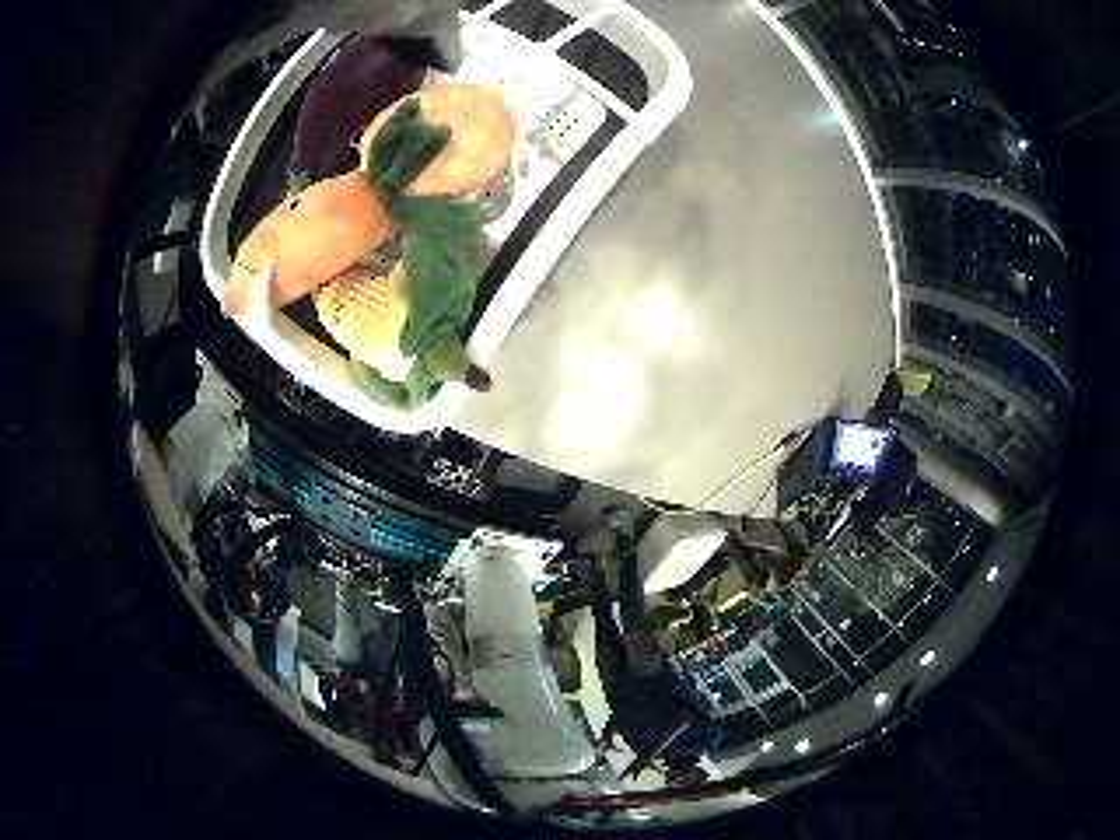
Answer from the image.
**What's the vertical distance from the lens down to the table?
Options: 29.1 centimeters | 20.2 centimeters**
29.1 centimeters

